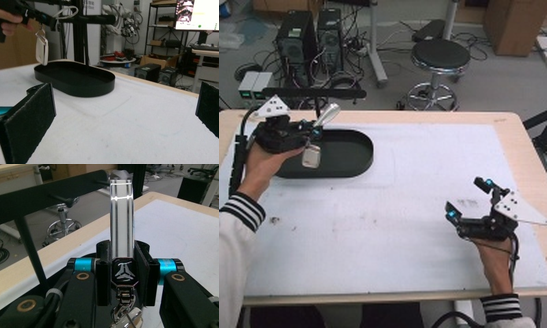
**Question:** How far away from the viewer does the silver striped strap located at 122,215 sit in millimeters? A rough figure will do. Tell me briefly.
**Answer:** 98mm, roughly.

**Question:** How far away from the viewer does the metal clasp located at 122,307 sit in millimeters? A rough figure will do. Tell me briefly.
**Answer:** 89mm, roughly.

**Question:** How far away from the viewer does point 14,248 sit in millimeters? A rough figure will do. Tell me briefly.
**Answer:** 1410mm, roughly.

